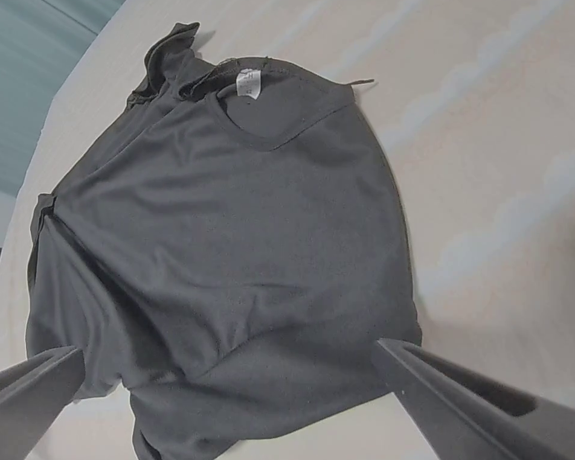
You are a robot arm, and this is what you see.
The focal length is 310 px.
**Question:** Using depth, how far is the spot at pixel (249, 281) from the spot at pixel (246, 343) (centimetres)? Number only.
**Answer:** 3.9

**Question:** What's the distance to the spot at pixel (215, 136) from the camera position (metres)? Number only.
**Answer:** 0.254

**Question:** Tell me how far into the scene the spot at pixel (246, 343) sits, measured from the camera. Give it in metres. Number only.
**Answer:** 0.165

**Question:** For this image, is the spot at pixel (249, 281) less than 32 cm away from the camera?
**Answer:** yes

